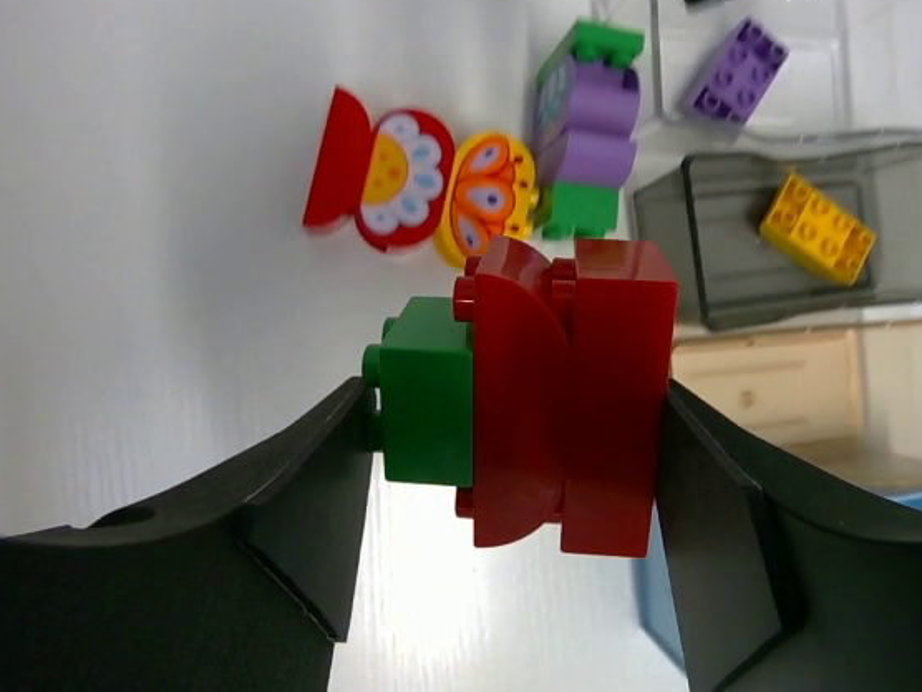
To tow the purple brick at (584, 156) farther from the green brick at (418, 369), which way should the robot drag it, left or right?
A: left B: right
B
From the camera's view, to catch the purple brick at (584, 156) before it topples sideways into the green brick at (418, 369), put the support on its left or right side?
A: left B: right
A
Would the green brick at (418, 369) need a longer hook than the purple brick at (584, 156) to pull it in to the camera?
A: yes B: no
B
